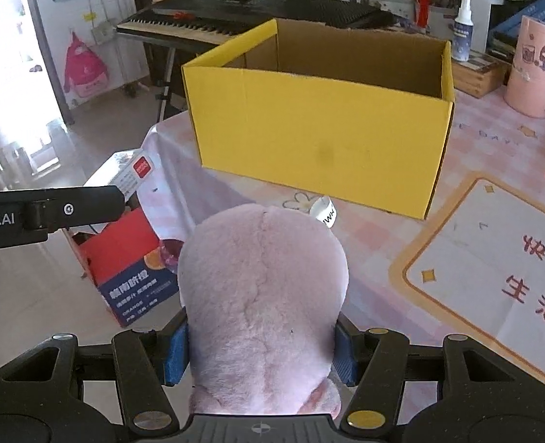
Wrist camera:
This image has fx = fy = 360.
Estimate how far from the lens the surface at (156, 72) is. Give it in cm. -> I'd say 241.9 cm.
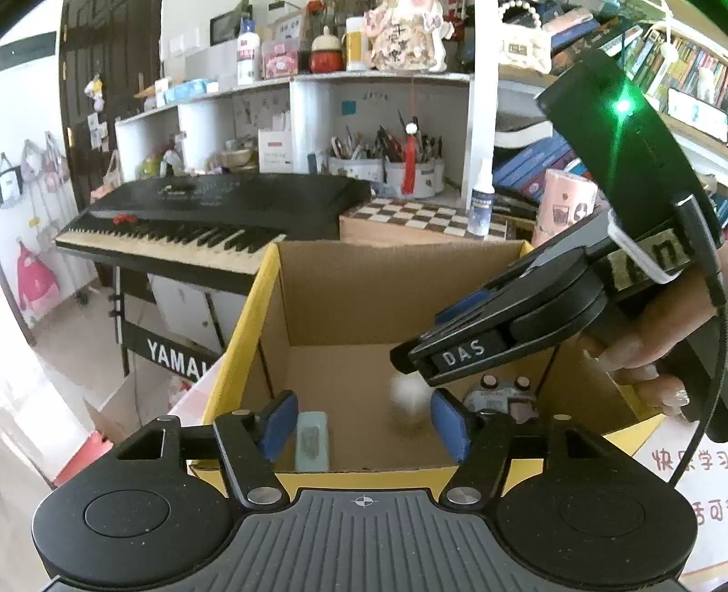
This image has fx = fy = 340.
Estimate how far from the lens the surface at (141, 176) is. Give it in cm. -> I'd say 95.4 cm.
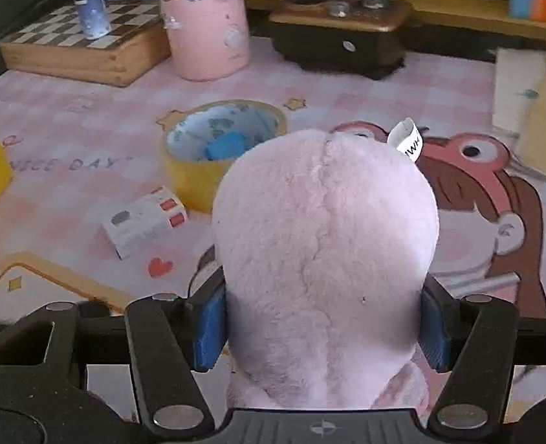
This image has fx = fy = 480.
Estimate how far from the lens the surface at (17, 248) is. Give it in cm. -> I'd say 33.4 cm.
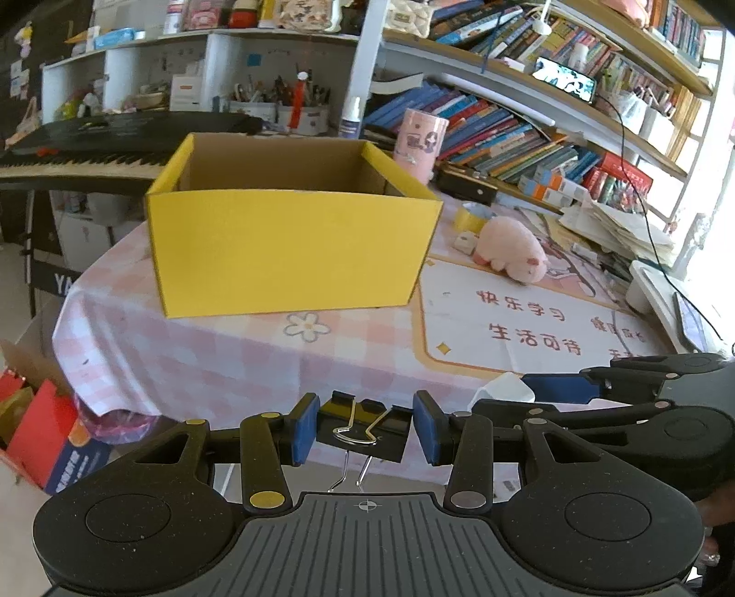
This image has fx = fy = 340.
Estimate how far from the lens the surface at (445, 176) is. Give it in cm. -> I'd say 66.7 cm.
